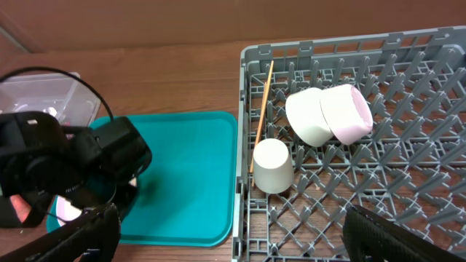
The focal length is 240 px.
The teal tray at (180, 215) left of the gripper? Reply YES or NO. YES
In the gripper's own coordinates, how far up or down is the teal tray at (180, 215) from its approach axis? 286 millimeters down
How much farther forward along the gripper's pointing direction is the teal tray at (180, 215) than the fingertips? approximately 292 millimeters
